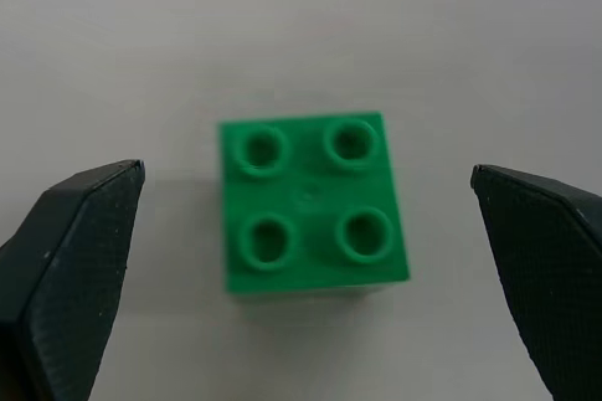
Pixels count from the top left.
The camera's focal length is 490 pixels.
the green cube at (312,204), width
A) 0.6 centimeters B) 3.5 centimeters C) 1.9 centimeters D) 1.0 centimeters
B) 3.5 centimeters

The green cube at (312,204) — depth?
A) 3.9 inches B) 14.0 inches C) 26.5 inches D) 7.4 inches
A) 3.9 inches

